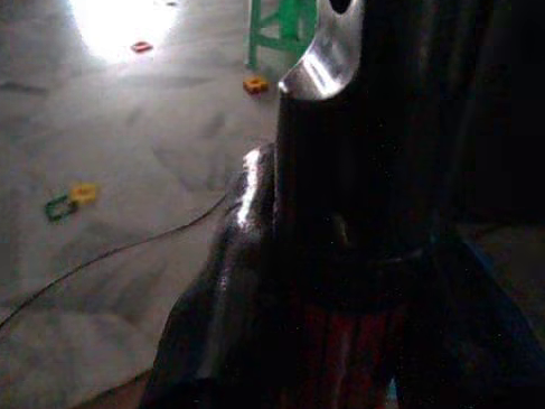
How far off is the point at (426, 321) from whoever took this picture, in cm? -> Its depth is about 6.0 centimetres.
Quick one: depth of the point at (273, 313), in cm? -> I'd say 6.2 centimetres.
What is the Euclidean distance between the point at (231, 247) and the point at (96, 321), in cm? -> ~100.4 centimetres
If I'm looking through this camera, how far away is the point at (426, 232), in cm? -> Close to 6.1 centimetres.
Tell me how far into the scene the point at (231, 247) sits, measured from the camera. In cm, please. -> 6.8 centimetres or so.
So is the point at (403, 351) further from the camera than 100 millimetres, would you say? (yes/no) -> no
